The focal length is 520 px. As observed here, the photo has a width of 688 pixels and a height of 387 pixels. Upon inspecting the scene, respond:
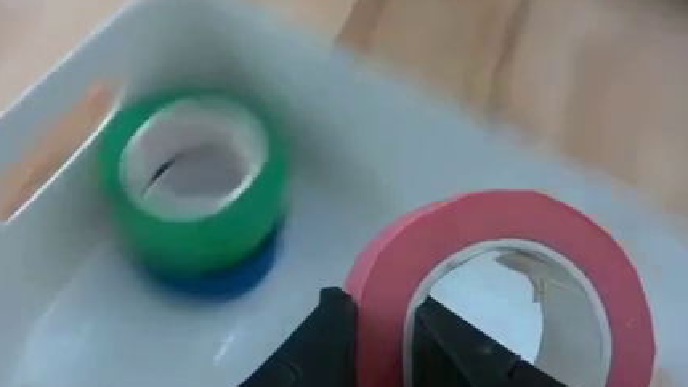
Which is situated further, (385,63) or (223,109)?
(385,63)

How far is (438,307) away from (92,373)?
0.155 metres

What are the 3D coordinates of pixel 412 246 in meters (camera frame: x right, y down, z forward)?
(0.013, 0.010, 0.101)

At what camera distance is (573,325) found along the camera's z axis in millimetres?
114

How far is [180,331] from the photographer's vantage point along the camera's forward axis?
206mm

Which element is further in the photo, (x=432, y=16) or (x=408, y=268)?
(x=432, y=16)

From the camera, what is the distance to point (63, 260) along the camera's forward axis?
8.20 inches

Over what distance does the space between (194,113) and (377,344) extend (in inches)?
5.18

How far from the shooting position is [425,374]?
85 millimetres

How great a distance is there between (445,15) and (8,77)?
245 millimetres

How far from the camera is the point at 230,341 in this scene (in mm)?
208

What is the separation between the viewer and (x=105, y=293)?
20.7 cm

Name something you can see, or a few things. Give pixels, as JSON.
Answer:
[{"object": "green tape roll", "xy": [196, 179]}, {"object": "red tape roll", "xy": [505, 333]}]

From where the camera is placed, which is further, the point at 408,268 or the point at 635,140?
the point at 635,140

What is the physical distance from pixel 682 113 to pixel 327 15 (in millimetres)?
238

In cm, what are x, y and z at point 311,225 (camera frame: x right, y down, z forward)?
(-1.5, 1.5, 23.9)

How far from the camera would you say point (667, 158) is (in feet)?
1.044

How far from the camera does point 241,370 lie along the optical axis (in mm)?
203
